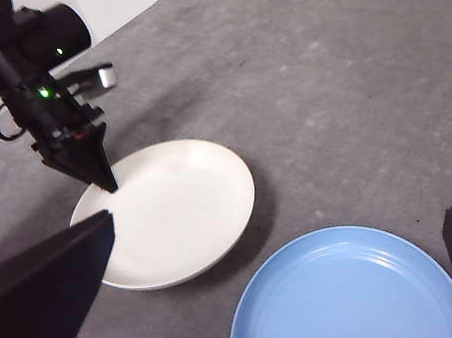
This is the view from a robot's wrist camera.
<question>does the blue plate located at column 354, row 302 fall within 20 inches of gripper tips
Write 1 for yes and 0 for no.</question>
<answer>1</answer>
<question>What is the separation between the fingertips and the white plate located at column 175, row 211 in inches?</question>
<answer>16.6 inches</answer>
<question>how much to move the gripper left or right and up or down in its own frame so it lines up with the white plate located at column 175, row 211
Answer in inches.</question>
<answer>left: 4.7 inches, down: 8.6 inches</answer>
